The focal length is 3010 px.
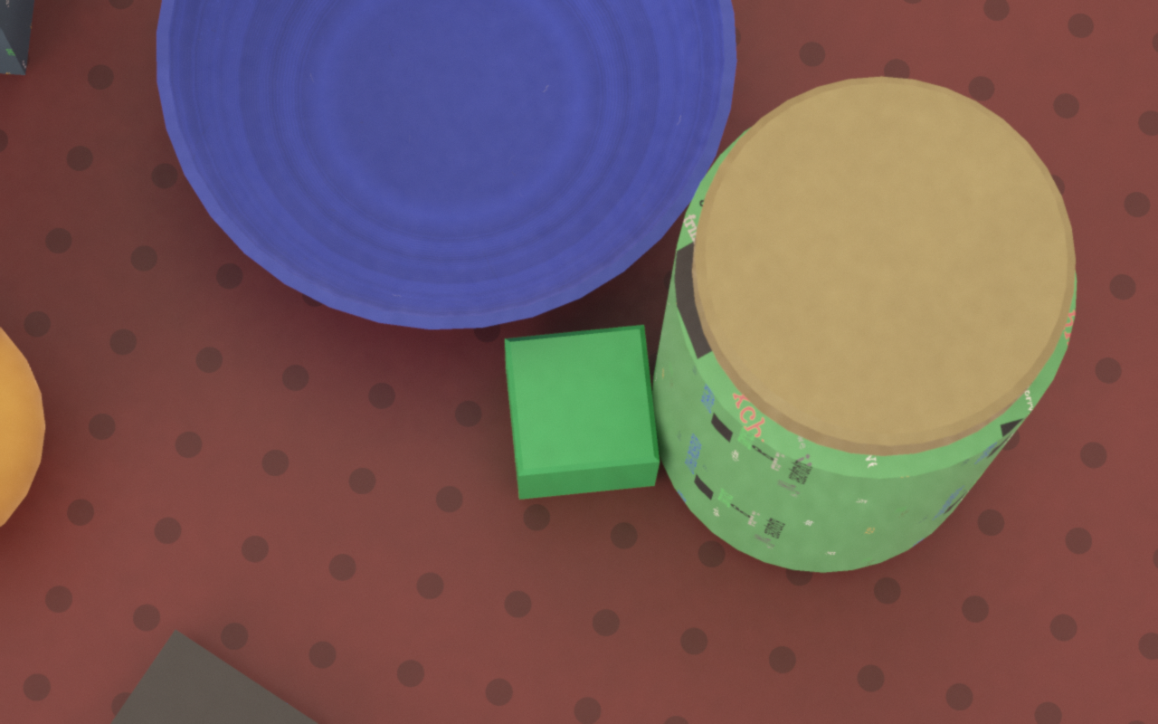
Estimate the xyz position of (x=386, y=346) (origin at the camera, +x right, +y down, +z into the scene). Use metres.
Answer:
(-0.049, -0.004, 0.769)

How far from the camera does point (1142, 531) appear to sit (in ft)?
2.499

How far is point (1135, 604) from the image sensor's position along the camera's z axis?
75.7 cm

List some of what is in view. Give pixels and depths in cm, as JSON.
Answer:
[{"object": "jar", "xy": [859, 320], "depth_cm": 61.5}]

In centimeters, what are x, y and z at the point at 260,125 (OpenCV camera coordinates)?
(-8.1, -6.0, 76.9)

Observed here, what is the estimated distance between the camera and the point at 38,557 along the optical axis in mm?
756

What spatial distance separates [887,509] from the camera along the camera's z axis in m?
0.667

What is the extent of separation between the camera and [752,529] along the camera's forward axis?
0.721 meters

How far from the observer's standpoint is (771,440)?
24.76 inches

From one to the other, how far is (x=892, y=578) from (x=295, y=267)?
16.9 cm

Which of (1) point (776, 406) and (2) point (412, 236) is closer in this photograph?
(1) point (776, 406)

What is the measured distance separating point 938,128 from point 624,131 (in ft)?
0.530

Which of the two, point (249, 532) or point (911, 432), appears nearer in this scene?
point (911, 432)

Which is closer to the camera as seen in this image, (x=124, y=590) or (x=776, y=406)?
(x=776, y=406)

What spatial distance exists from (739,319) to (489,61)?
19.0 centimetres

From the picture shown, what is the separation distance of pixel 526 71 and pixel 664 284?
0.066m

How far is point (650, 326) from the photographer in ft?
2.531

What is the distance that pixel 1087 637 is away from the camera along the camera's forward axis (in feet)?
2.478
